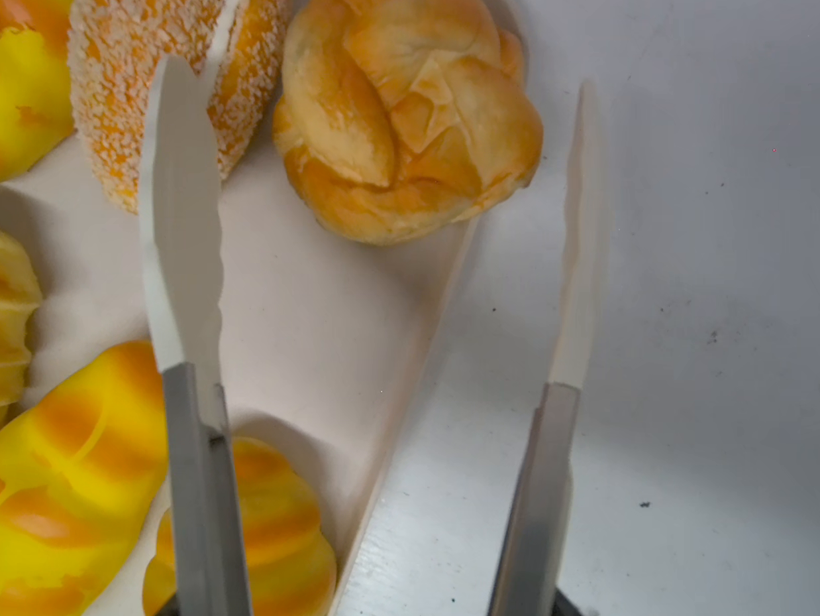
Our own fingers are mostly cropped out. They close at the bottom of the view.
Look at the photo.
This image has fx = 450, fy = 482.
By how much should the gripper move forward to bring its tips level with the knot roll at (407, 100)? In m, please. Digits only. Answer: 0.097
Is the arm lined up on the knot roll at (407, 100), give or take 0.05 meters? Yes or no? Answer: No.
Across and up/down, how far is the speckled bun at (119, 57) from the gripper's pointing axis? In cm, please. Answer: left: 7.4, up: 10.2
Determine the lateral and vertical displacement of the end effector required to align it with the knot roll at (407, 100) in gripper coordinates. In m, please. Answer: right: 0.014, up: 0.091
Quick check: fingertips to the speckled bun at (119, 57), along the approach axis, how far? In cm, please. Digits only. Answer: 9.4
